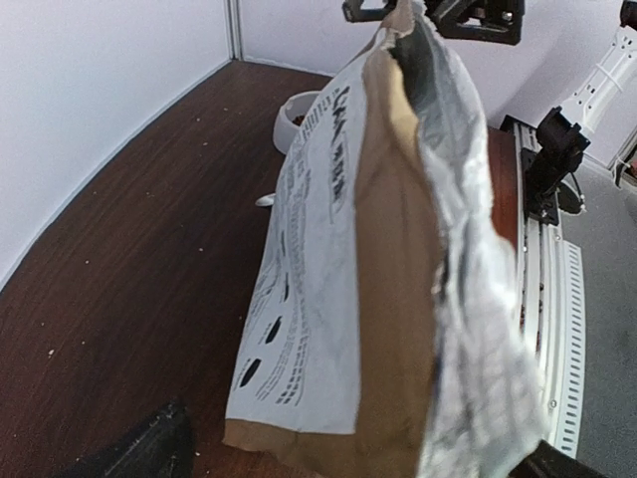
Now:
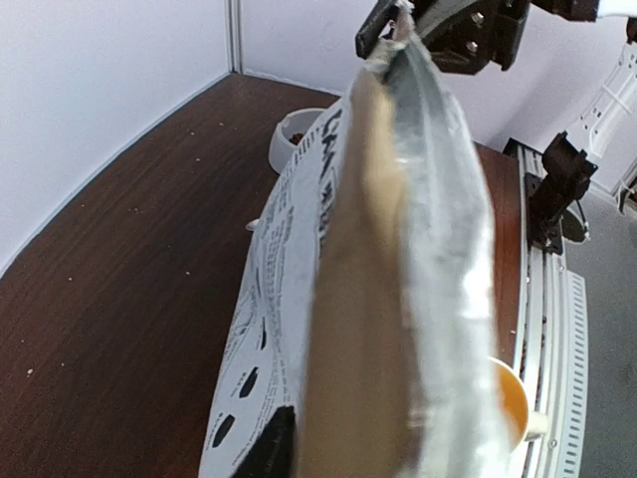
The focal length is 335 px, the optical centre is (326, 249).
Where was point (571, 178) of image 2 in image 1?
[565, 151]
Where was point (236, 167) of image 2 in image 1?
[242, 149]
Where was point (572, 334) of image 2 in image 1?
[569, 300]
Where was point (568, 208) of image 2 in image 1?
[564, 181]
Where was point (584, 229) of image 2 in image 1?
[580, 201]
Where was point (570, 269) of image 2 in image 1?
[567, 239]
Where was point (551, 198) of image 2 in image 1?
[546, 171]
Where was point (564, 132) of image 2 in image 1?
[559, 107]
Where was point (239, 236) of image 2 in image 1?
[248, 213]
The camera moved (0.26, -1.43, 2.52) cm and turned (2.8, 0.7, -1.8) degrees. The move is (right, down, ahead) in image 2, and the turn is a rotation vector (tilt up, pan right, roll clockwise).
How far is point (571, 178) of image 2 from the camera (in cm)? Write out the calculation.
Same point in image 1: (565, 151)
Lens distortion: too large to triangulate
Depth ~ 40.7 cm
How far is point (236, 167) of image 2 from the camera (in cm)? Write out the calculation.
Same point in image 1: (242, 149)
Lens distortion: small
With the camera's turn undone = (242, 149) rotated by (-2.8, -0.7, 1.8) degrees = (242, 164)
Disparity in x = 242 - 236 = 6 px, too small to triangulate
Depth ~ 51.6 cm
